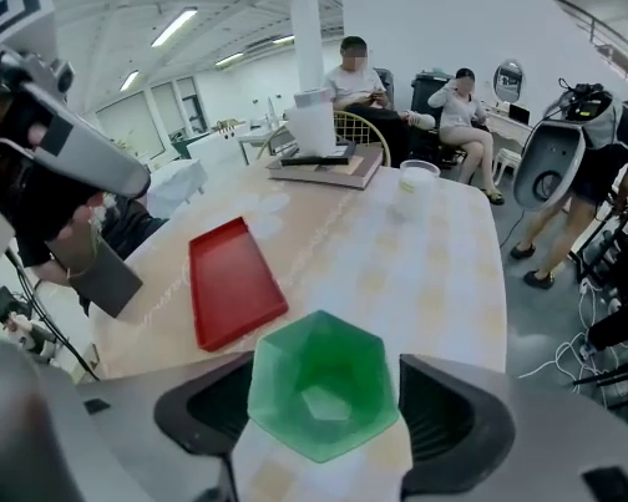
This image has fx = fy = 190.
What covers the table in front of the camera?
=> The table is covered with a pale checkered cloth with a flower pattern.
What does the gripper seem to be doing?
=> It seems to be holding or picking up a green faceted container over the table.
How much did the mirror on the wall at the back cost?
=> Can't tell from the photo.
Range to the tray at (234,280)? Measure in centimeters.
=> Close to 22.9 cm.
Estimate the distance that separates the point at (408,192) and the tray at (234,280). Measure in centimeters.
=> 25.9 cm or so.
